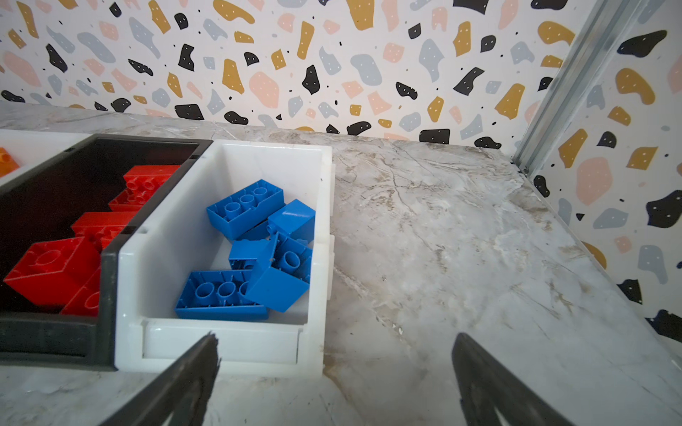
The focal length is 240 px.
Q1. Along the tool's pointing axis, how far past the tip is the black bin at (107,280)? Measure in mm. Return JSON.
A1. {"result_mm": 46}

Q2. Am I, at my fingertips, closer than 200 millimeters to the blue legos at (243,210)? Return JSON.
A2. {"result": true}

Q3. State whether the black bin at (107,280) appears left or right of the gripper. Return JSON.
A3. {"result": "left"}

